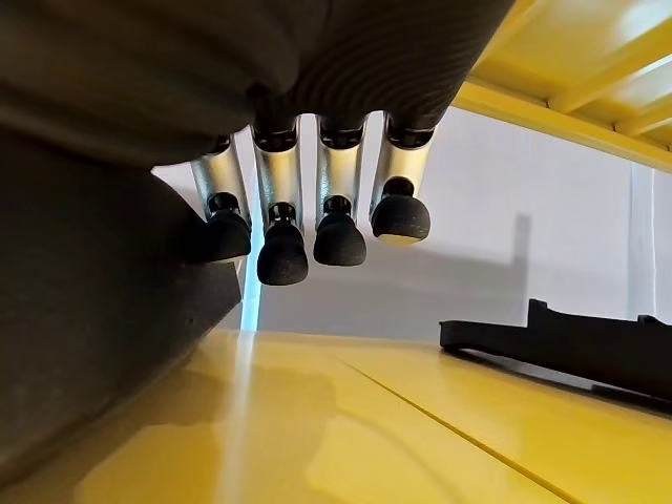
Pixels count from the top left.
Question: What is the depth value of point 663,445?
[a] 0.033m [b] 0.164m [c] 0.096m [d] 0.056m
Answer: c

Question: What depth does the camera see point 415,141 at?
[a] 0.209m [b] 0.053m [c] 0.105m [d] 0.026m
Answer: c

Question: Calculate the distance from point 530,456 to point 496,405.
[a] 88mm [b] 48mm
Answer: b

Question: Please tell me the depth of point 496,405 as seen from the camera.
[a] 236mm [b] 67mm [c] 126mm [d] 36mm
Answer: c

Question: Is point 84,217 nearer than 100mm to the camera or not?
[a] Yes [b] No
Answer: a

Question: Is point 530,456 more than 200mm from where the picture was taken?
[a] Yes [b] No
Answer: b

